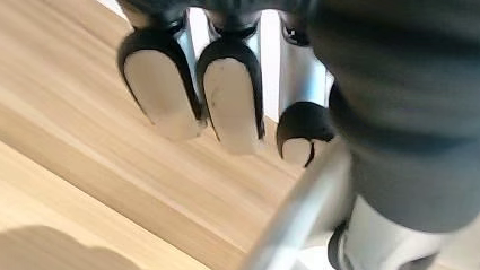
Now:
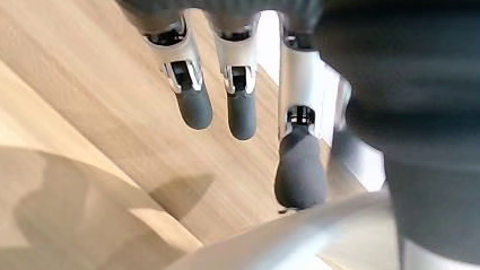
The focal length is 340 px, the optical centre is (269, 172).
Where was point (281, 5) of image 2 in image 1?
on the gripper
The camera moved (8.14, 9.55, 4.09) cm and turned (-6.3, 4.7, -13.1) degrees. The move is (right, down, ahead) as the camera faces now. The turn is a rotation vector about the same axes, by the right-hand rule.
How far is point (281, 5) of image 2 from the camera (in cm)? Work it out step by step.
Same point in image 1: it moves with the camera, so can't triangulate
Depth ≈ 6.2 cm
